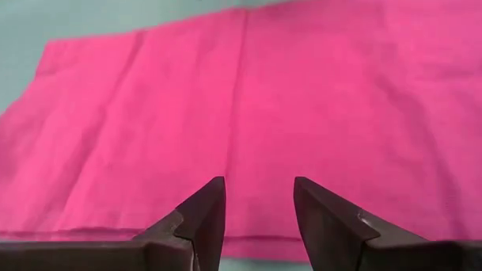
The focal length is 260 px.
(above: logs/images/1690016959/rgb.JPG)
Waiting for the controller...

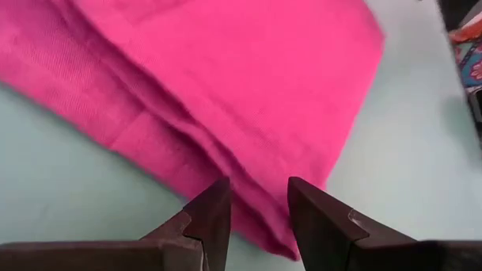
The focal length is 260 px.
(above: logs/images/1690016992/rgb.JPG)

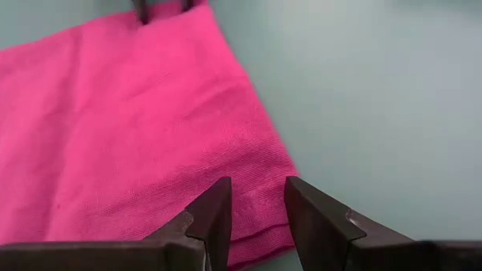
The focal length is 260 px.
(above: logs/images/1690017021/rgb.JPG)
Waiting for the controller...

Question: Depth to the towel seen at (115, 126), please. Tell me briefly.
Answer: Estimated at 15.4 cm.

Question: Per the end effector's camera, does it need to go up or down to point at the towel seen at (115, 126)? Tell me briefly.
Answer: Up, as the camera sees it.

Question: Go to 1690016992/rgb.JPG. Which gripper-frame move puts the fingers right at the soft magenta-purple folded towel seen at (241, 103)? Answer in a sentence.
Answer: The fingertips need to go 0.7 cm to the left, 3.1 cm up and 3.2 cm forward.

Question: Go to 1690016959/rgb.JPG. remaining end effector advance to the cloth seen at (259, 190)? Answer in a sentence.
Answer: I'd say 3.6 cm.

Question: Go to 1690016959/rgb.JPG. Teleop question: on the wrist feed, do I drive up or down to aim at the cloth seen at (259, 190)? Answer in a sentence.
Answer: Go down to aim at the cloth seen at (259, 190).

